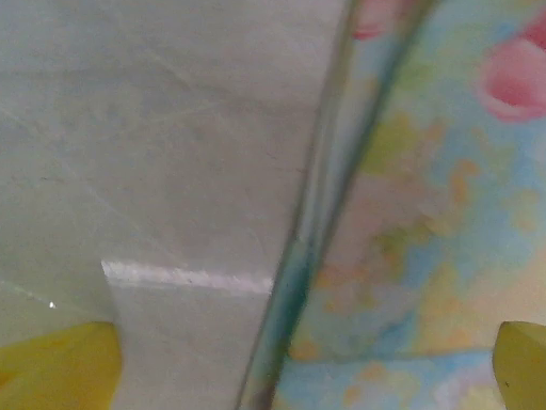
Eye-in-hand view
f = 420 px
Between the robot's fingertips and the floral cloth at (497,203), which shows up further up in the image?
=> the floral cloth at (497,203)
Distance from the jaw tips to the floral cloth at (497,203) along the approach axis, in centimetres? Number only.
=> 2.7
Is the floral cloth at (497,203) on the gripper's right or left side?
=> right
